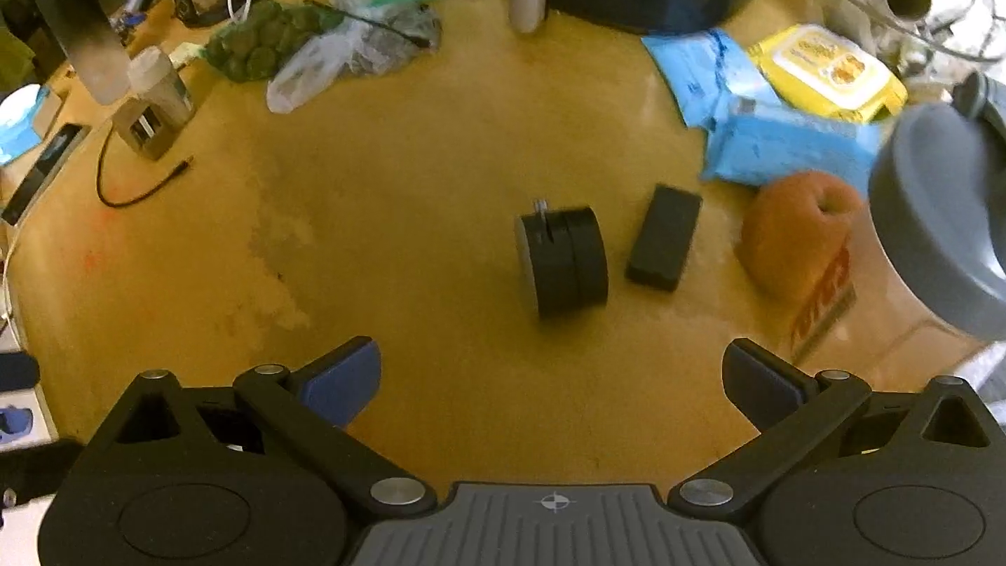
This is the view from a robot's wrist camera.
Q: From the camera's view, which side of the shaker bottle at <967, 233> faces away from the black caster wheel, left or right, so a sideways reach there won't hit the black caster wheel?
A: Right
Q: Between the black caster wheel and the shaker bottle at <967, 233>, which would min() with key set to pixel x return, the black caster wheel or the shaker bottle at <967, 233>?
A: The black caster wheel
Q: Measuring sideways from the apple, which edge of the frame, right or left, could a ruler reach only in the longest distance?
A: Left
